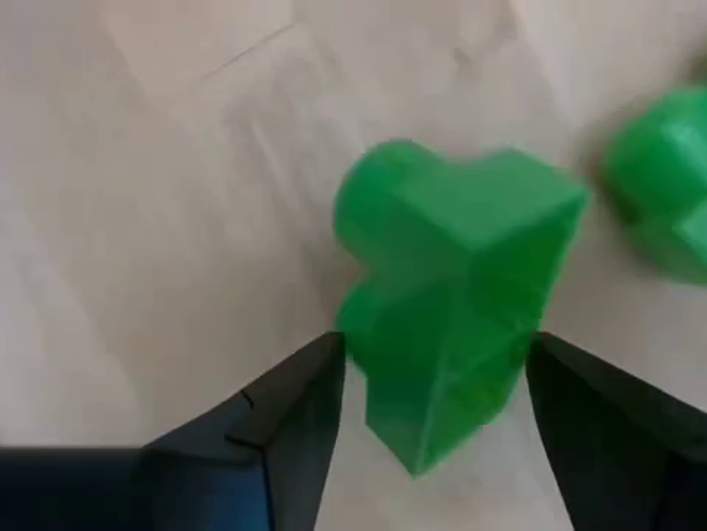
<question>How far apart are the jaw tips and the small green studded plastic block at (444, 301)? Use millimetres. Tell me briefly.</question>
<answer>The small green studded plastic block at (444, 301) is located 32mm from the end effector's fingertips.</answer>
